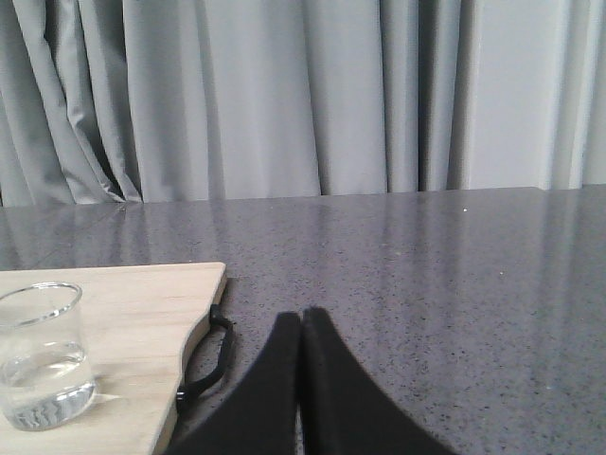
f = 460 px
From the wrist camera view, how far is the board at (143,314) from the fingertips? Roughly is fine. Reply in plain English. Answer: 0.27 metres in a straight line.
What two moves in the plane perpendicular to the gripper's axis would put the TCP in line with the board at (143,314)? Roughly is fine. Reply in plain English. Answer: It's 0.12 metres to the left and 0.12 metres down in the gripper's frame.
